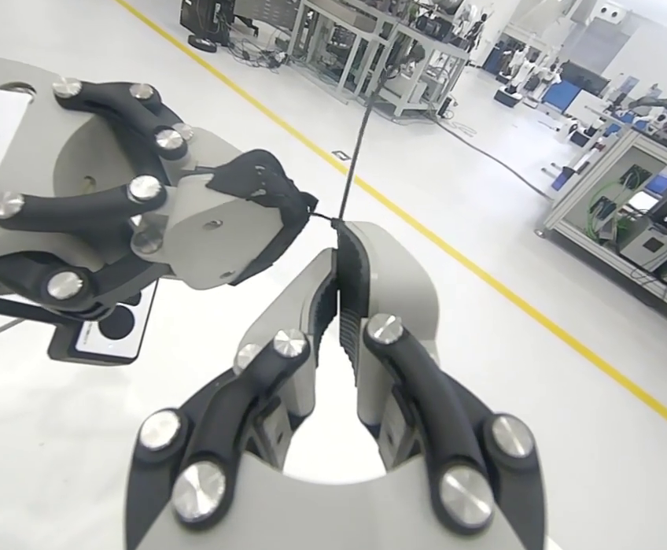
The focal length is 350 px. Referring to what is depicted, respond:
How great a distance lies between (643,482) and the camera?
1411 millimetres

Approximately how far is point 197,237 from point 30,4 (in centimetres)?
368.6

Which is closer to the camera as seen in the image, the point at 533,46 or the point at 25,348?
the point at 25,348

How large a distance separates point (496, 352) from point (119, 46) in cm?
319.1

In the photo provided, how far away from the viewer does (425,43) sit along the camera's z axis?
3276 millimetres

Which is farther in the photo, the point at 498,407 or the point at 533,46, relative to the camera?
the point at 533,46

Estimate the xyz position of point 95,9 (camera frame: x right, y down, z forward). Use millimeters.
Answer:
(-1995, -2231, 2758)

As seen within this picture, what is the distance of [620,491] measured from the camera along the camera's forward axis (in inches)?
52.74

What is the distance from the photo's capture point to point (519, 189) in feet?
11.57

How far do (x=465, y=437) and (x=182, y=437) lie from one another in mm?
54

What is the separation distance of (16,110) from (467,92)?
21.038ft

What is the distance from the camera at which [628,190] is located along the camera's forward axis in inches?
98.11

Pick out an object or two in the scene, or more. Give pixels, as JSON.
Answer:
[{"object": "black zip tie", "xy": [358, 145]}]

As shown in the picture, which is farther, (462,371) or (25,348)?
(462,371)

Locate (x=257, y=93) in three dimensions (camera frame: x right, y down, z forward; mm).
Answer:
(-635, -1533, 2802)

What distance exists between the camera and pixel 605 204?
2586mm

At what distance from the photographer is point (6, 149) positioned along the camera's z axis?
0.10m

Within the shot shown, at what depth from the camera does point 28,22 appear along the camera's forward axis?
2.19 m
